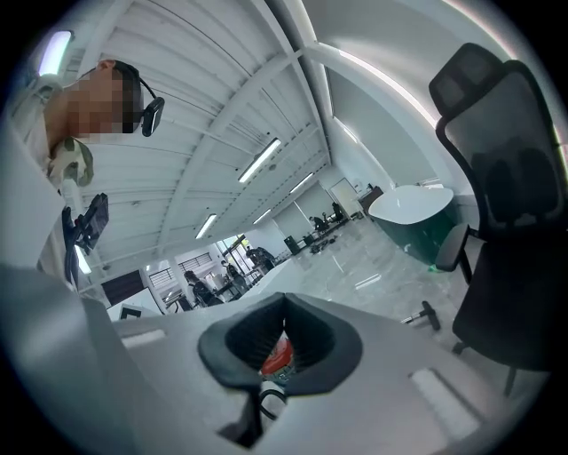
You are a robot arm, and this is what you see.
The hall at (205, 289) is how far from the camera, in m? Not visible? Then just say "NOT_FOUND".
2.39 meters.
Find the depth of the spot at pixel (287, 248). In m, please.
5.47 meters.
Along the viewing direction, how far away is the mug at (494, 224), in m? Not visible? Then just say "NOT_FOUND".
NOT_FOUND
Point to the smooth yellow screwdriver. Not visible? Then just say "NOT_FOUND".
NOT_FOUND
